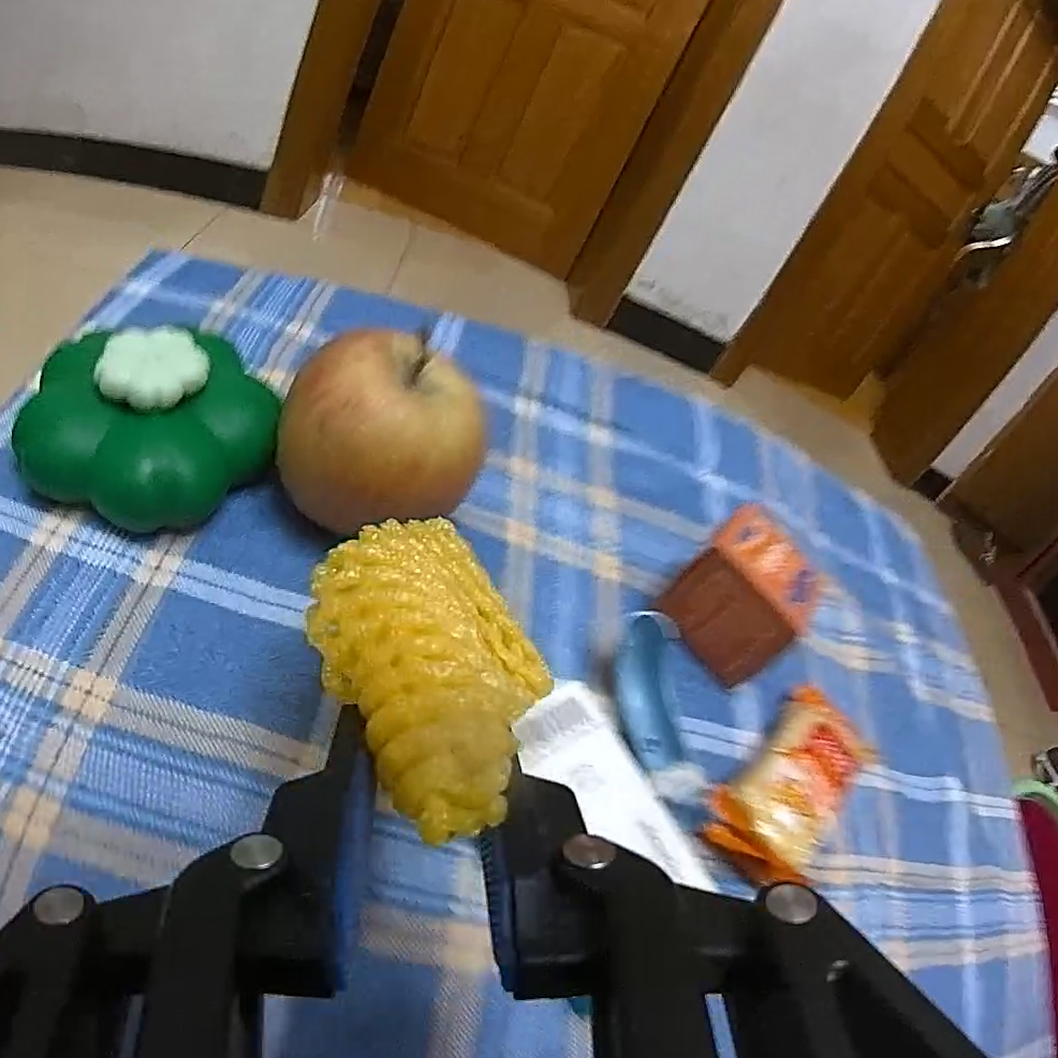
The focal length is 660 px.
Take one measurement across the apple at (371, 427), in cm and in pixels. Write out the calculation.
True size ≈ 6.5 cm
Edges: (276, 447), (479, 406)
Size in the image = √((479 − 276)² + (447 − 406)²) = 207 px
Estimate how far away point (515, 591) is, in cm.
23.4
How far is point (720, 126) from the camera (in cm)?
122.7
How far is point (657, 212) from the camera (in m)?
1.443
